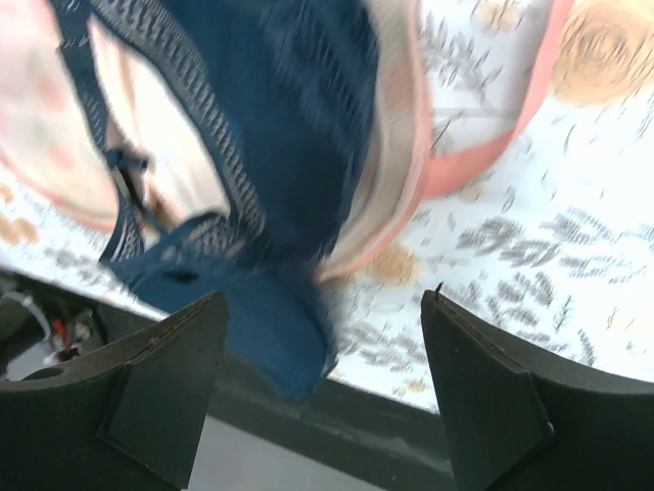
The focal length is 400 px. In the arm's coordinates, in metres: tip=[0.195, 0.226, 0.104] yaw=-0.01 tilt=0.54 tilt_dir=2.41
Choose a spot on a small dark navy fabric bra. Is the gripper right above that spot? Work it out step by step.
Small dark navy fabric bra: pixel (271, 77)
Spot straight below the gripper: (378, 230)
Gap right in the image ~ -0.047 m
Gap up in the image ~ 0.070 m
Image right, in the arm's axes = (cos(yaw), sin(yaw)) = (cos(-0.01), sin(-0.01)) = (1.000, -0.010)
Image up, in the arm's axes = (-sin(yaw), cos(yaw)) = (0.010, 1.000)
Move = gap right * image right + gap up * image up = -0.047 * (1.000, -0.010) + 0.070 * (0.010, 1.000) = (-0.046, 0.070) m
Target = tip + move = (0.195, 0.226) + (-0.046, 0.070) = (0.149, 0.296) m
Length of the move = sqrt((-0.046)**2 + 0.070**2) = 0.084 m
Lined up (within 0.02 m)? 0.084 >= 0.02, so no
